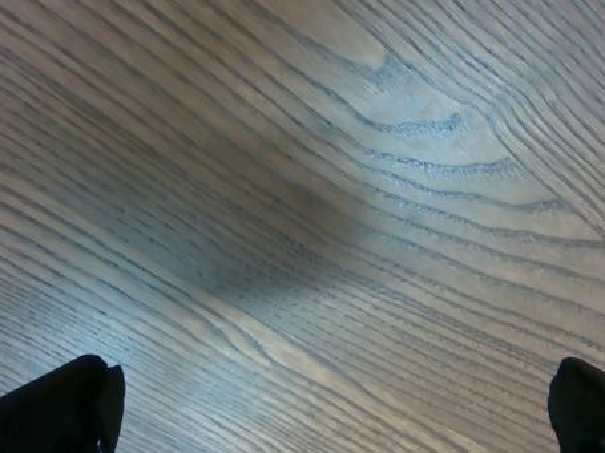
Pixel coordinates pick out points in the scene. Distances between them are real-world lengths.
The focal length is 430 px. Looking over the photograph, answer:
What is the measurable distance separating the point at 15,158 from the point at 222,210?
80mm

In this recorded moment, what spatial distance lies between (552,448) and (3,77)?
30.8 centimetres

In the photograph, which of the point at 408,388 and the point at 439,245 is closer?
the point at 439,245

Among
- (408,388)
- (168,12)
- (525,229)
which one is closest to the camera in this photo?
(168,12)

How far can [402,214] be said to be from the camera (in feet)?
0.601

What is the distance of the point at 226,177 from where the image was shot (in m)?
0.175

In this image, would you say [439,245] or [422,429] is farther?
[422,429]

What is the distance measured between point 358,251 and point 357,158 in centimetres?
4.0

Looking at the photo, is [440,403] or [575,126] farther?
[440,403]

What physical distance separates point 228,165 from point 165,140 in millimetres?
25

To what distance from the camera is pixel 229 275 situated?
18.7 centimetres

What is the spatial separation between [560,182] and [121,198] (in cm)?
18.5

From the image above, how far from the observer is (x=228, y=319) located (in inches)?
7.58

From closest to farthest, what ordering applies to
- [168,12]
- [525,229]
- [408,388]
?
[168,12] → [525,229] → [408,388]

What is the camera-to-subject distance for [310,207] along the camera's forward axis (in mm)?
180

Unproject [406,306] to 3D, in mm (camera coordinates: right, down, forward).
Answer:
(48, 37, 196)

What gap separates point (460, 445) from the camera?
8.73 inches

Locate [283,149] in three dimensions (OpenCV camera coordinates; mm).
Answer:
(-7, -31, 173)

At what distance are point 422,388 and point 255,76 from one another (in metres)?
0.163

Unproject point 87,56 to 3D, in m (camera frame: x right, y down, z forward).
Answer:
(-0.078, -0.062, 0.160)

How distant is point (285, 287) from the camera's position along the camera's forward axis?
0.623ft

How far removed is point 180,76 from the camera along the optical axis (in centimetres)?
16.3

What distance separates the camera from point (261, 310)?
0.192 meters
